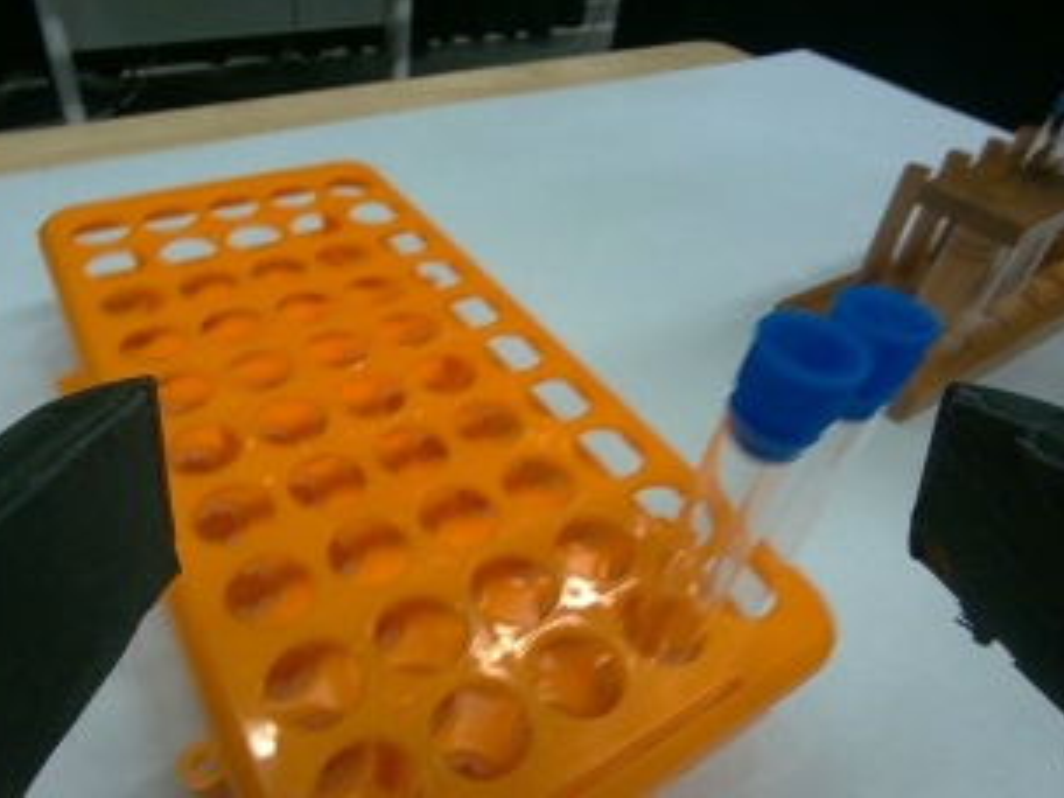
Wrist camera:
* **the test tube near column 894, row 323 z distance from camera:** 5 inches
* **nearer to lens (the blue cap near column 806, row 365 / the orange rack near column 425, row 488):** the blue cap
